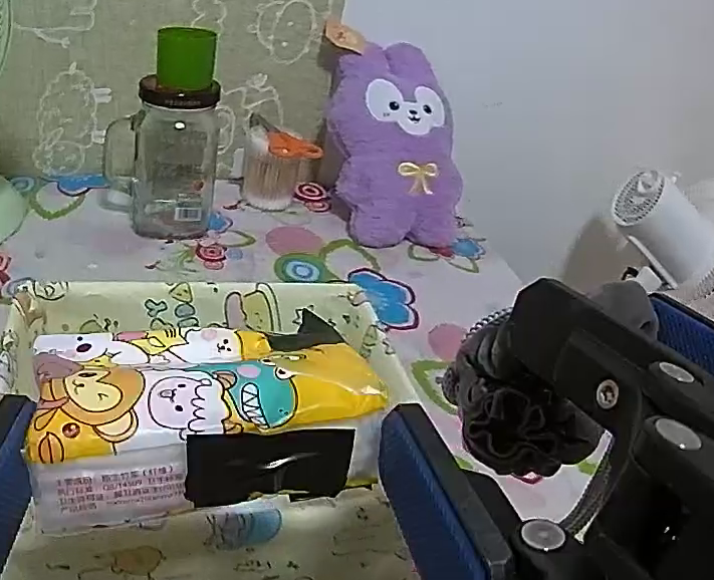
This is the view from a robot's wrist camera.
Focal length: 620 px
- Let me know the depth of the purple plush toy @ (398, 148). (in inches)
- Roughly 23.6 inches.
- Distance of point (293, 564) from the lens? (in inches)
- Roughly 9.7 inches.
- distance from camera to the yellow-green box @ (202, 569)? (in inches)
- Roughly 8.9 inches.
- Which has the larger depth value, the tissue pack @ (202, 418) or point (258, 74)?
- Point (258, 74).
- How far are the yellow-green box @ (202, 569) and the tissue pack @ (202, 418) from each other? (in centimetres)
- Roughly 15.0 centimetres.
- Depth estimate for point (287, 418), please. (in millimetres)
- Roughly 115 millimetres.
